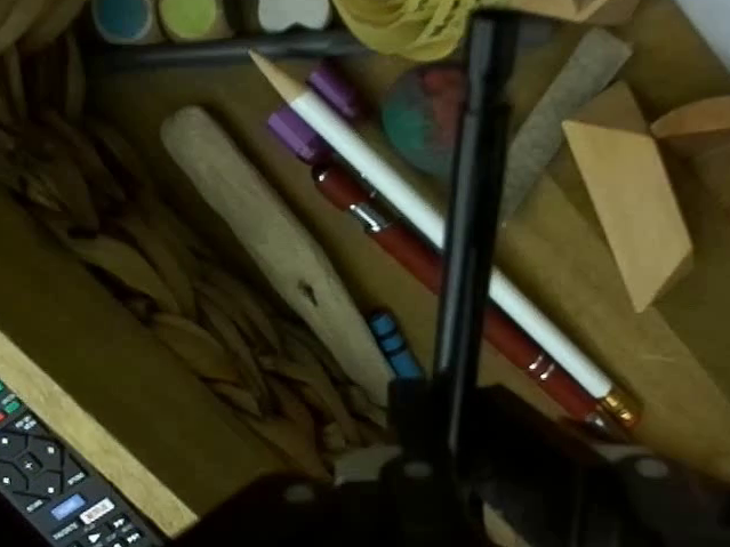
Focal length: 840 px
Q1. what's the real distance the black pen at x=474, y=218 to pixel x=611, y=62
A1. 132 millimeters

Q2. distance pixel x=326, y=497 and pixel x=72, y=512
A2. 247 millimeters

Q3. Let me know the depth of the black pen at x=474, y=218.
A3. 144 millimeters

